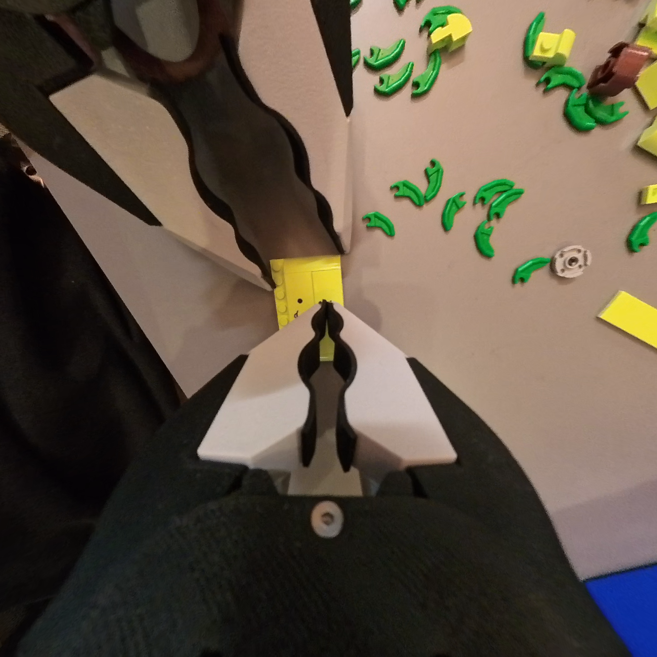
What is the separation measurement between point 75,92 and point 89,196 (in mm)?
121

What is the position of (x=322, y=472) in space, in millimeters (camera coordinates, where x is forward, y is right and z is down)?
(200, -4, 104)

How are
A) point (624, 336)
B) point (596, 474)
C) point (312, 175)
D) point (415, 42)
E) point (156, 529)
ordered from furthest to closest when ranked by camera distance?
point (596, 474) > point (624, 336) > point (415, 42) > point (312, 175) > point (156, 529)

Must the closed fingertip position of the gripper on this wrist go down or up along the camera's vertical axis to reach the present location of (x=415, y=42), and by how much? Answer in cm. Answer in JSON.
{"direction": "up", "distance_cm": 11.9}

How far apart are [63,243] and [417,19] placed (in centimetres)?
22.8

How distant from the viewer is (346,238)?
5.53 inches

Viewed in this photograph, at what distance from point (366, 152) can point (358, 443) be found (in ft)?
0.464

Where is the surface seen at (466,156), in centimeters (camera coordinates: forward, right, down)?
(13.8, 6.9, -8.6)

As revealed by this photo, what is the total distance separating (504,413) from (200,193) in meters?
0.201

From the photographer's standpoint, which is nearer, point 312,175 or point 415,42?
point 312,175

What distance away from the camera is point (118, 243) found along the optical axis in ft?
0.559

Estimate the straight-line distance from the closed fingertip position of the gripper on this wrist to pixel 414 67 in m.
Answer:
0.119

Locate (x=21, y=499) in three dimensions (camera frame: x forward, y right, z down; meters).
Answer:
(0.154, -0.172, 0.096)

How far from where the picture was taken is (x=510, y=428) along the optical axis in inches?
6.87

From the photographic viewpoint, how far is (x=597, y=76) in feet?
0.398

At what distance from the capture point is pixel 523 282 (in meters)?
0.149

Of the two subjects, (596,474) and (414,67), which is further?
(596,474)

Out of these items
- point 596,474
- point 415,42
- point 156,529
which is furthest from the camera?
point 596,474

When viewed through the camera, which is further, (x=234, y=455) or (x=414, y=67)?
(x=414, y=67)

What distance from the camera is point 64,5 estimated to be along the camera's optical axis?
61mm

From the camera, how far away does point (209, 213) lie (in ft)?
0.344

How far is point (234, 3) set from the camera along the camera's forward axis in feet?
0.239

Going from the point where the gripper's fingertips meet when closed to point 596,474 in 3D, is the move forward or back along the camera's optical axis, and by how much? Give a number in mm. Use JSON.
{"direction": "forward", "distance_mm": 23}

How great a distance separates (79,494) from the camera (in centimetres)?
17.7

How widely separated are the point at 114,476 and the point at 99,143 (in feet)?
0.688

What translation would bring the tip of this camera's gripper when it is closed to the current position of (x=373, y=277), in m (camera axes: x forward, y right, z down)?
(0.007, 0.026, -0.015)

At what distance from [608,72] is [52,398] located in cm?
31.6
